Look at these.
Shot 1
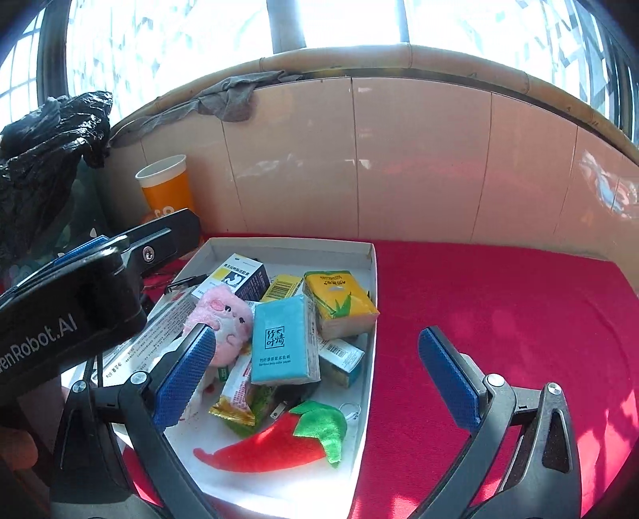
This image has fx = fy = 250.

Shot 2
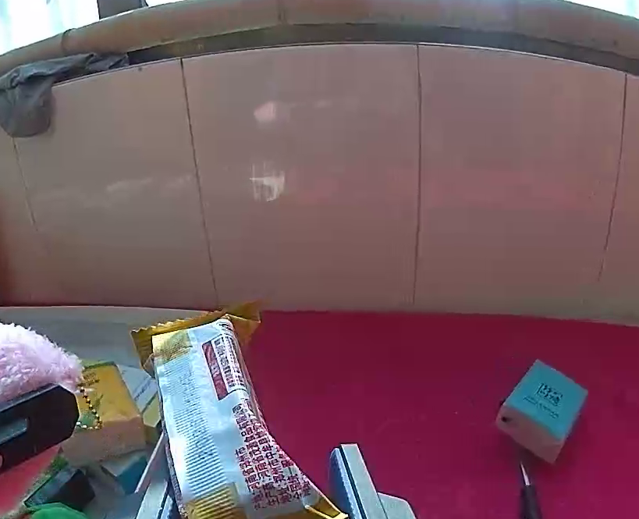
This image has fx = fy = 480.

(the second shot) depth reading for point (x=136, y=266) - 47.1 centimeters
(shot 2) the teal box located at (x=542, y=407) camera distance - 28.9 centimeters
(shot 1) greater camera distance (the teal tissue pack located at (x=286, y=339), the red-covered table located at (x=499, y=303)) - the red-covered table
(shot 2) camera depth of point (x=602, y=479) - 26.4 centimeters
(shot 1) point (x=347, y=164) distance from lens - 32.8 centimeters
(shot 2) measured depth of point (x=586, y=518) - 23.9 centimeters
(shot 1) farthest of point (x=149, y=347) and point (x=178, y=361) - point (x=149, y=347)
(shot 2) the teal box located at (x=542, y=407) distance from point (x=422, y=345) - 14.1 centimeters
